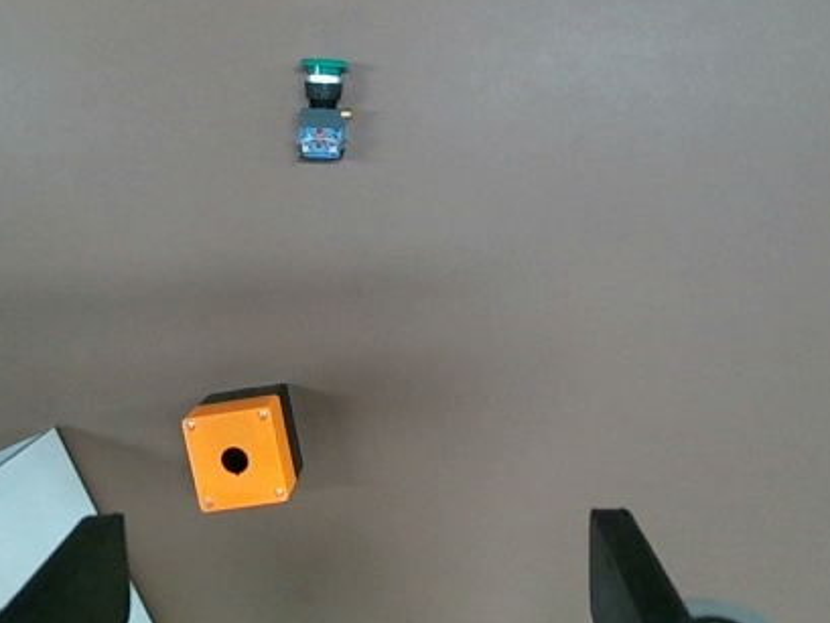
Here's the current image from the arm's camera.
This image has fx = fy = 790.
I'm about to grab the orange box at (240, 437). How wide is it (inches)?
From the image, the width of the orange box at (240, 437) is estimated at 3.4 inches.
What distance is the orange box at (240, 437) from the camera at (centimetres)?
The camera sees the orange box at (240, 437) at a depth of 61.2 centimetres.
